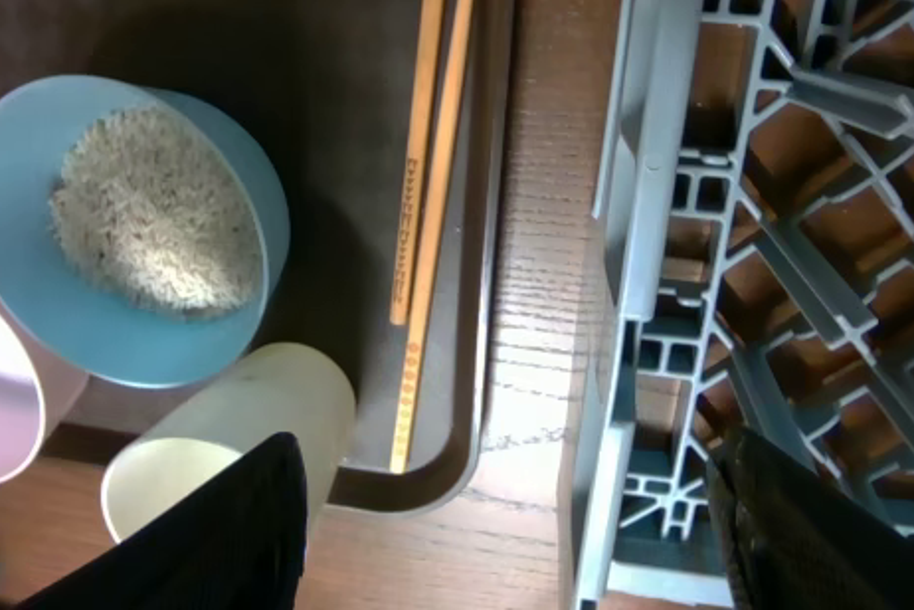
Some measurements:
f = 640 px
With the light blue bowl near (141, 349) as the fixed target, is the rice moved down or up in the image? down
i want the black tray near (238, 2) where the rice near (155, 232) is. how far left/right, up/down and forward/back in camera terms? Use centimetres. Count right and up and forward as positive. -4.3, -8.6, +2.1
In the frame, is the light blue bowl near (141, 349) left or right of the gripper jaws? left
